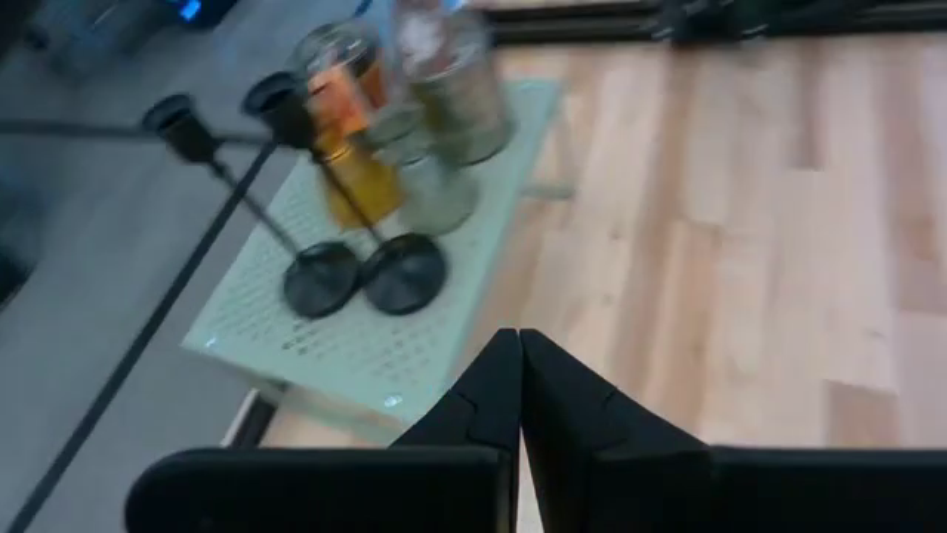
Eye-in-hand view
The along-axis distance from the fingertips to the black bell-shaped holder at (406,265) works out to 8.7 inches.
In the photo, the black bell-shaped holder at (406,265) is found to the left of the gripper.
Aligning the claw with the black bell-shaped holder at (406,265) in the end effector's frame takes 2.4 inches left and 2.2 inches down.
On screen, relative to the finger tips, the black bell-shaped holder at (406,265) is higher.
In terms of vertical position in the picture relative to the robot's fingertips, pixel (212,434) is further down.
